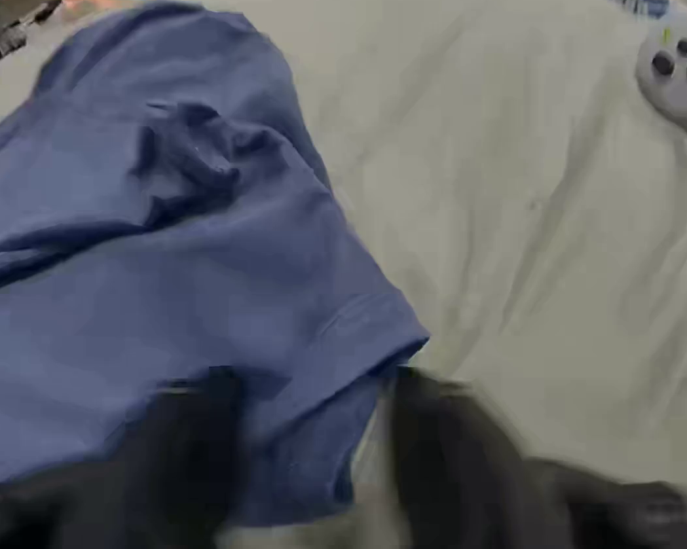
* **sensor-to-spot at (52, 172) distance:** 9in.
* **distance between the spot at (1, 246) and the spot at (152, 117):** 6in.
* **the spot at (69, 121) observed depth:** 10in.
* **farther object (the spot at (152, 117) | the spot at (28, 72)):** The spot at (28, 72).
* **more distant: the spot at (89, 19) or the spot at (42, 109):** The spot at (89, 19).
